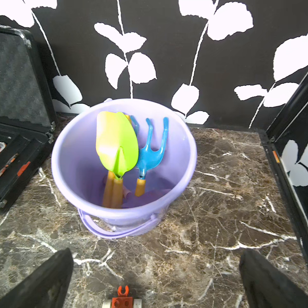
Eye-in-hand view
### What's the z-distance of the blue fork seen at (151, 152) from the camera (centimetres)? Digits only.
33.4

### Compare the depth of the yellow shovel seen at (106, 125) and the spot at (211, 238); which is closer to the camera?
yellow shovel seen at (106, 125)

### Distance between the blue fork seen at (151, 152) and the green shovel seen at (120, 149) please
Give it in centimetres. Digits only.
6.0

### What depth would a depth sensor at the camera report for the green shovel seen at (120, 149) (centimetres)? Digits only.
30.8

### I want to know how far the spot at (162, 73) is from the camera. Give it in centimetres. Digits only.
47.3

